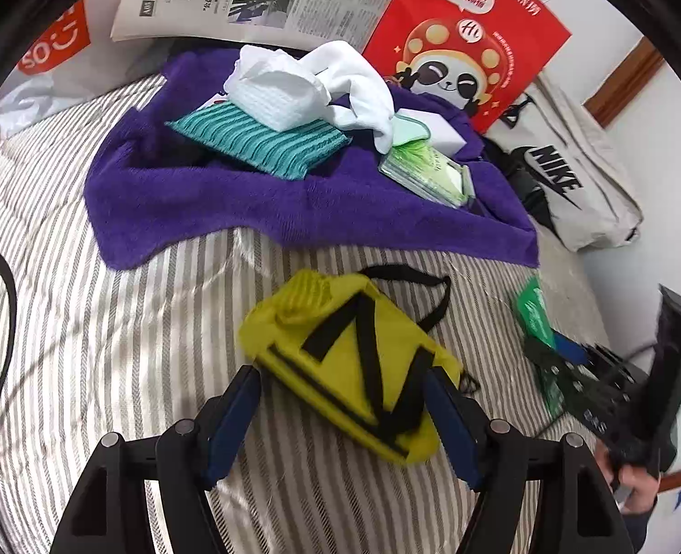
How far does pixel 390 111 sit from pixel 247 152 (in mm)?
117

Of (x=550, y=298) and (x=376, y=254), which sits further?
(x=550, y=298)

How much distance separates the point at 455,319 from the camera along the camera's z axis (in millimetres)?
180

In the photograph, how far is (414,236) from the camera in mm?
178

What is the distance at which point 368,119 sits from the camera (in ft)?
0.59

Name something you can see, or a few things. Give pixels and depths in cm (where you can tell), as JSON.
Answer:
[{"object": "purple towel", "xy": [265, 204], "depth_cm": 12.4}, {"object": "white Miniso bag", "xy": [55, 44]}, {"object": "tissue pack", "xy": [426, 168], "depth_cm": 20.7}, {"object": "yellow pouch", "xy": [346, 359], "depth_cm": 11.8}, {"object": "teal cloth", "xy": [265, 138], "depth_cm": 13.4}, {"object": "newspaper", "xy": [265, 3]}]

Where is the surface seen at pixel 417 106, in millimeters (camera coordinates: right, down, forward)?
(92, -209, 287)

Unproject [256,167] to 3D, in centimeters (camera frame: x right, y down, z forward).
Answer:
(-4.1, -5.4, 12.6)

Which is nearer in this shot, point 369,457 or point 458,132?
point 369,457

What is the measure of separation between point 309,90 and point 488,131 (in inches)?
13.79

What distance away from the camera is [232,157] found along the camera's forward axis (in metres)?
0.13

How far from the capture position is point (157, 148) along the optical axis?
0.12 meters

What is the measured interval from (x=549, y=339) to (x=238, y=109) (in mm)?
299

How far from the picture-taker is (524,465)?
0.161ft

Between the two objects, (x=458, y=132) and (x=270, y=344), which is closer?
(x=270, y=344)

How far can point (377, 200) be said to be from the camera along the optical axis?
150 mm

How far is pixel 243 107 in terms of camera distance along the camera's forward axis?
13.9 centimetres

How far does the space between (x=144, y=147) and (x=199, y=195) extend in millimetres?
53
